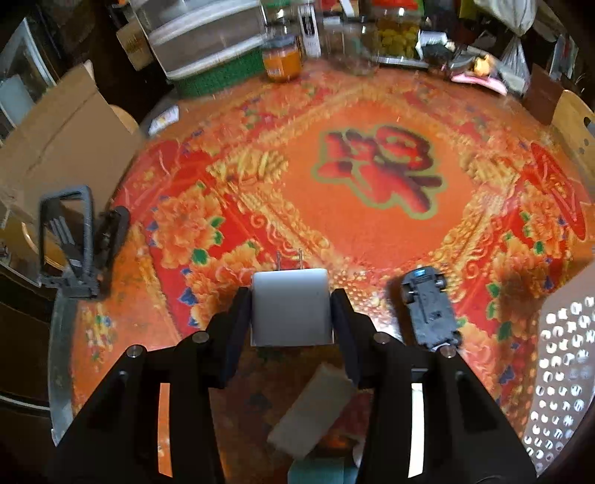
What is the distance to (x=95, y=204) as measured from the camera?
0.24 metres

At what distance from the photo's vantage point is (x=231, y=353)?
0.243 feet

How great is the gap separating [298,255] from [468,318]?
0.475 ft

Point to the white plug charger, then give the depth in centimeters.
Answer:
(290, 306), 11.2 centimeters

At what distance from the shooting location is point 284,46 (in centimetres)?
27.1

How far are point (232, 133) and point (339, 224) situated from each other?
0.19 metres

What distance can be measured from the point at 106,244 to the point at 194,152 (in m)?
0.17

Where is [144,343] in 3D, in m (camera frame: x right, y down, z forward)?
(-0.134, 0.101, 0.160)

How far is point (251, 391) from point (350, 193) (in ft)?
0.59

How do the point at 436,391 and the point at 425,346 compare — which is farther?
the point at 425,346

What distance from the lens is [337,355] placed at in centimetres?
13.6

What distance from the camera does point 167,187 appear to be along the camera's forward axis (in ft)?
0.82

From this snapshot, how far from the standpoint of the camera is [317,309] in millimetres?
109

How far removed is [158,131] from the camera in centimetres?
33.7

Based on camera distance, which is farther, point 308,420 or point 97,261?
point 97,261

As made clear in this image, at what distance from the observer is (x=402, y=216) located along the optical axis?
0.575 ft

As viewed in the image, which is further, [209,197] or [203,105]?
[203,105]

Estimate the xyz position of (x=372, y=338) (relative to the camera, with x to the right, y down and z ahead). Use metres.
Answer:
(0.030, 0.038, 0.074)

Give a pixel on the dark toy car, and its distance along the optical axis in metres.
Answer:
(429,310), 0.114 metres
